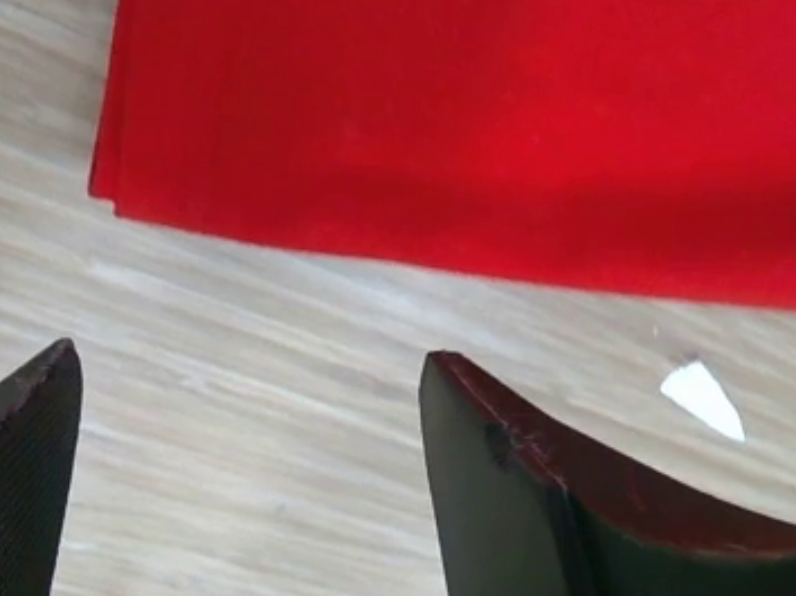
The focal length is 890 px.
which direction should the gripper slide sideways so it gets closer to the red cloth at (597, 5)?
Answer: right
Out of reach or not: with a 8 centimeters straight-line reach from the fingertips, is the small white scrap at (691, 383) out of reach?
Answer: yes
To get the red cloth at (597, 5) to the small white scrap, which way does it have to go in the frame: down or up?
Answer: down
